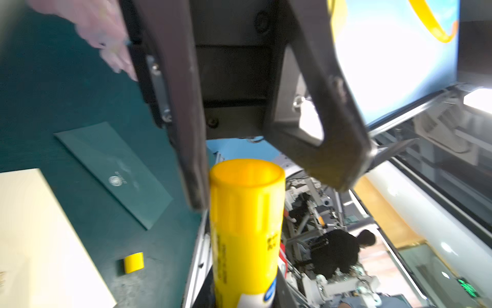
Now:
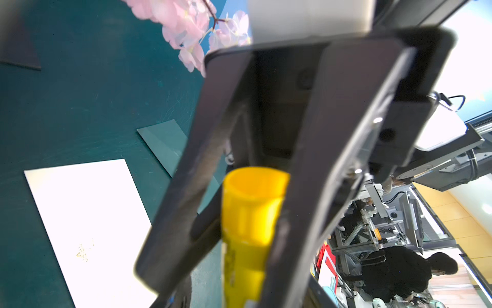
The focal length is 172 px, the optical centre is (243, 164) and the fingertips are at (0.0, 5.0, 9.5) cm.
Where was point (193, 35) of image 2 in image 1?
[115, 36]
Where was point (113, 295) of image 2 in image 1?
out of view
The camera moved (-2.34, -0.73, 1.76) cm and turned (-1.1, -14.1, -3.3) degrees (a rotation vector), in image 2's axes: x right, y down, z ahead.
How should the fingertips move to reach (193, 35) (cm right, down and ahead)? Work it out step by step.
Same point in image 1: (115, 36)
Lens distortion: small
With the camera's turn undone = (115, 36) rotated by (1.1, 14.1, 3.3) degrees = (177, 43)
Disparity in x = 177 − 193 = -16 px
Pixels from centre = 177 − 243 = -66 px
Depth = (focal length × move right − pixels from centre × move ahead) / disparity = (172 × (-2.34) − (-66) × 1.76) / (-16) = (-402.48 − (-116.16)) / (-16) = -286.32 / (-16) = 17.9 cm
Right of the camera ≈ -5.2 cm
Down from the camera ≈ -12.5 cm
Offset = (right, down, depth) − fingertips = (-5.2, -12.5, 17.9) − (0.0, 5.0, 9.5) = (-5.2, -17.5, 8.4) cm
Between the fingers? no
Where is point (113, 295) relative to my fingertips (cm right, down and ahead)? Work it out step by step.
Same point in image 1: out of view, so can't triangulate
Depth by eye ≈ 21.7 cm
Right of the camera ≈ -16.4 cm
Down from the camera ≈ 15.5 cm
Offset = (right, down, depth) − fingertips = (-16.4, 15.5, 21.7) − (0.0, 5.0, 9.5) = (-16.4, 10.5, 12.2) cm
Between the fingers? no
